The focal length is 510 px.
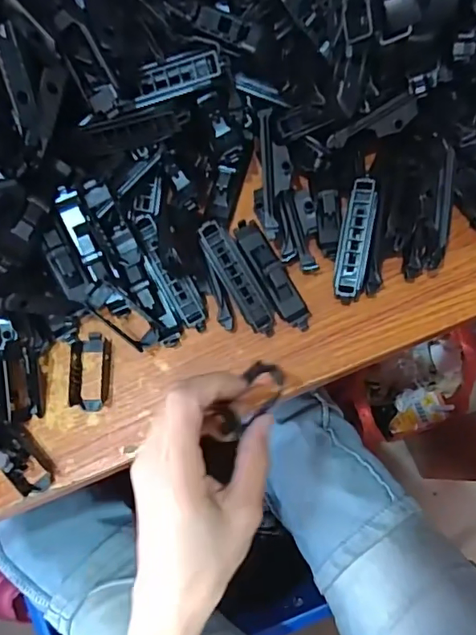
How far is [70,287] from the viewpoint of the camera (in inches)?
12.89

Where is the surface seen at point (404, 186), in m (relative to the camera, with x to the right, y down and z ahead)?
(0.110, -0.083, 0.342)

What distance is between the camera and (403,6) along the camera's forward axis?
280mm

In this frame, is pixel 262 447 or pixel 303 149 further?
pixel 303 149

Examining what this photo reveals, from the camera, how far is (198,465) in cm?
23.4

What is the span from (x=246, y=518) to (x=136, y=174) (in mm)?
217

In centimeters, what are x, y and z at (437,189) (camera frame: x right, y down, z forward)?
(12.6, -7.8, 32.7)

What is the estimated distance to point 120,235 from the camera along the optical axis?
34.2cm

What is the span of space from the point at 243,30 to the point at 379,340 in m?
0.20

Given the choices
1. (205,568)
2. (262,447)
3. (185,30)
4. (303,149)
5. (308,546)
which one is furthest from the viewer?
(308,546)

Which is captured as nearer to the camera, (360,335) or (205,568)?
(205,568)

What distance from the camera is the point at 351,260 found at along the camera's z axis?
337 millimetres

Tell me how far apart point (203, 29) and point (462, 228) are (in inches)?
8.03

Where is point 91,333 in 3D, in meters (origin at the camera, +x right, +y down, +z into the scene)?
(-0.097, 0.013, 0.346)

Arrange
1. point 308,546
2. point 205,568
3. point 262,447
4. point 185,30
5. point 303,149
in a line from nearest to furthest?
point 205,568, point 262,447, point 185,30, point 303,149, point 308,546

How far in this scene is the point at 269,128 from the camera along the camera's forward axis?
1.115 ft

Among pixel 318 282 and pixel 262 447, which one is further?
pixel 318 282

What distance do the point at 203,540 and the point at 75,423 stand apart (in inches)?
5.47

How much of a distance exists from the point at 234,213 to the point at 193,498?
0.675ft

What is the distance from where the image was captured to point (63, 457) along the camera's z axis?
1.060ft

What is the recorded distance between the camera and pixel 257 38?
31.6 cm

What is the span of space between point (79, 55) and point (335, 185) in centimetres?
16.5
